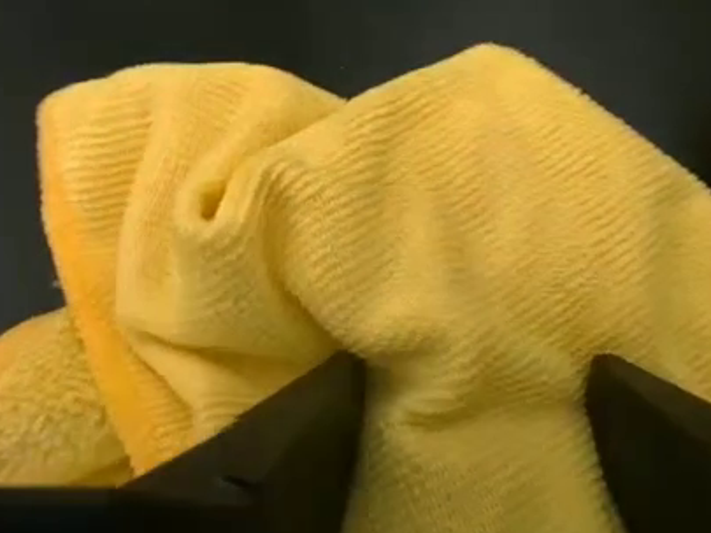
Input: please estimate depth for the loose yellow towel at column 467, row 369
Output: 92 mm from the camera.
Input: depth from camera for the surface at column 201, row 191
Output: The depth is 103 mm.
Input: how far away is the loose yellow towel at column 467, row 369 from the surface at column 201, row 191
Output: 55 mm or so.
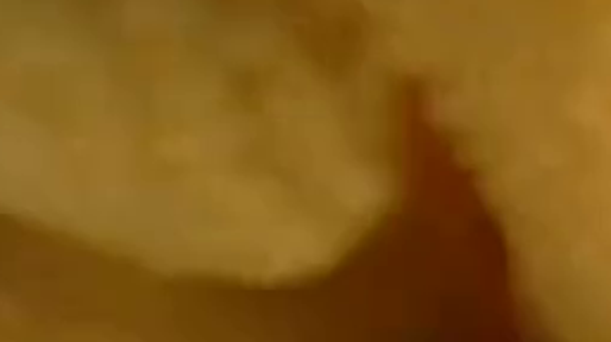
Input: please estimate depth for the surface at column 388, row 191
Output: 99 mm from the camera.
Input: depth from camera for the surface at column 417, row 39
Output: The depth is 93 mm.
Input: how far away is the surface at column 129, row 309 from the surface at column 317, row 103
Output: 39 mm or so.
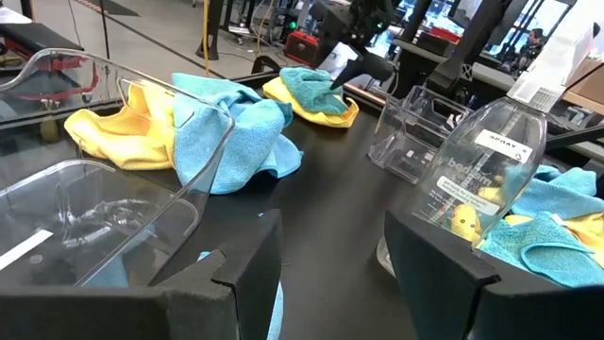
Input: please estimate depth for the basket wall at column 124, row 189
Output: 298 mm from the camera.
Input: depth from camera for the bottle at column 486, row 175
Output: The depth is 242 mm.
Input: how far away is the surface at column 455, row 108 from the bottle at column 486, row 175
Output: 458 mm or so.
